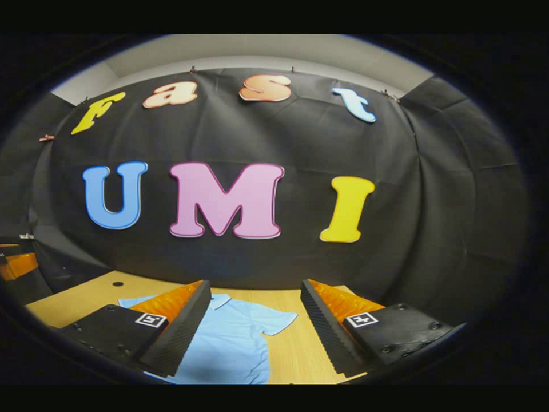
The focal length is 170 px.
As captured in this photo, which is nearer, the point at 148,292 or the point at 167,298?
the point at 167,298

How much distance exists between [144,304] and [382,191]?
2.511 ft

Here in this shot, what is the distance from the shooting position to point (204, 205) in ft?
1.728

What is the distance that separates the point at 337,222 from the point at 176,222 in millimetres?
577

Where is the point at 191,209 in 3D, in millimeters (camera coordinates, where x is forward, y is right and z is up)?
(524, -269, -10)

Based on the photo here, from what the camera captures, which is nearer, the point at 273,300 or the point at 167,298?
the point at 167,298

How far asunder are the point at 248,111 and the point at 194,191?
35.0cm

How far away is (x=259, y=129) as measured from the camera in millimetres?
495

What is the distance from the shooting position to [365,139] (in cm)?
54.5

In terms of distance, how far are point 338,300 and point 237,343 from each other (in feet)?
1.420

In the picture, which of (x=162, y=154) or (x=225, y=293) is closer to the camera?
(x=162, y=154)

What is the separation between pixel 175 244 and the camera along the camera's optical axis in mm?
551

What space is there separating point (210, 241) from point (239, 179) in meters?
0.261

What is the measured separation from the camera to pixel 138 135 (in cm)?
42.3

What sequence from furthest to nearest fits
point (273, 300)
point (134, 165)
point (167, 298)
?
point (273, 300)
point (134, 165)
point (167, 298)

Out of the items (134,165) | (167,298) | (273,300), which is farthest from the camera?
(273,300)

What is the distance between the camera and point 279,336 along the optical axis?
0.365 metres

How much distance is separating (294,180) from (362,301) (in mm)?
490

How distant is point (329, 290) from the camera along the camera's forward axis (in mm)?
117

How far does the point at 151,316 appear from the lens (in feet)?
0.178

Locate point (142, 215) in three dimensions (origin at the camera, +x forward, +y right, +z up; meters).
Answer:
(0.500, -0.484, -0.028)

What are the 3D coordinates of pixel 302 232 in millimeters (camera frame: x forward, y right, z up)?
(600, 99, -102)

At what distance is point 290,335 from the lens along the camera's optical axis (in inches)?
14.48
